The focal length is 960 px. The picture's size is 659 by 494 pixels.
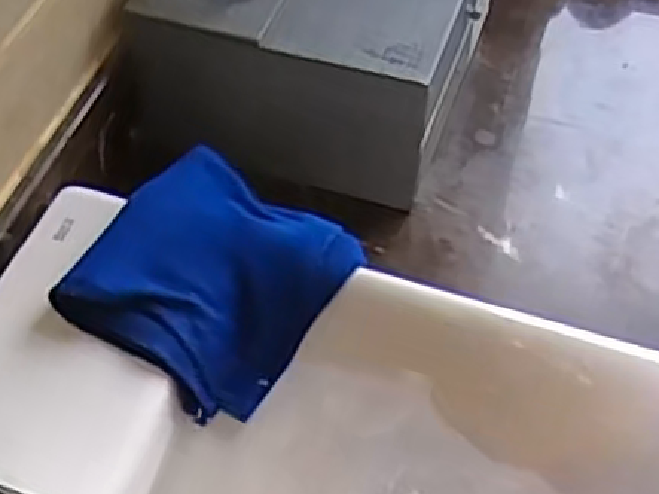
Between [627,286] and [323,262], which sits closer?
[323,262]

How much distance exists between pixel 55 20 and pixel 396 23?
0.775 feet

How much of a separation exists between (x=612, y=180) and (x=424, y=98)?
0.616 feet

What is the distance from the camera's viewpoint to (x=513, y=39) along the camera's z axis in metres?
0.872

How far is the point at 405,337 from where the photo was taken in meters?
0.539

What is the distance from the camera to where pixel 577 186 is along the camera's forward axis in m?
0.761

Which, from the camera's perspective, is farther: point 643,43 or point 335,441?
point 643,43

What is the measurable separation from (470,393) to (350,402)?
0.065 meters

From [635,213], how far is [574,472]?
0.949 feet

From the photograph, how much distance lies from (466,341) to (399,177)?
0.725ft

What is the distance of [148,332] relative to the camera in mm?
512

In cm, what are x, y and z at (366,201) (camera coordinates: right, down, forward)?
(2.8, -3.5, 75.5)

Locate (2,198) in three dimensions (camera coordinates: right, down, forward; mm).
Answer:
(-213, -31, 608)

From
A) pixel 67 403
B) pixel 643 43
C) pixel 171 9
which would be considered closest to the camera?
pixel 67 403

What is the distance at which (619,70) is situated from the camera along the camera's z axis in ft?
2.766

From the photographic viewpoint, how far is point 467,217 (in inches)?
29.37

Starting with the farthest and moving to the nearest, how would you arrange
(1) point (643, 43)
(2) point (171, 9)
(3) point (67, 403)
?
1. (1) point (643, 43)
2. (2) point (171, 9)
3. (3) point (67, 403)

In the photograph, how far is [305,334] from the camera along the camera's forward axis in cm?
54.1

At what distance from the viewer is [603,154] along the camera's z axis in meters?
0.775

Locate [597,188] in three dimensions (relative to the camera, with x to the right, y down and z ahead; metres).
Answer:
(0.203, -0.045, 0.759)

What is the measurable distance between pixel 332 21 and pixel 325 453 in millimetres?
310

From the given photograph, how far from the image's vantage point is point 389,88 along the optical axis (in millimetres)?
660

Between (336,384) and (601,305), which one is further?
(601,305)
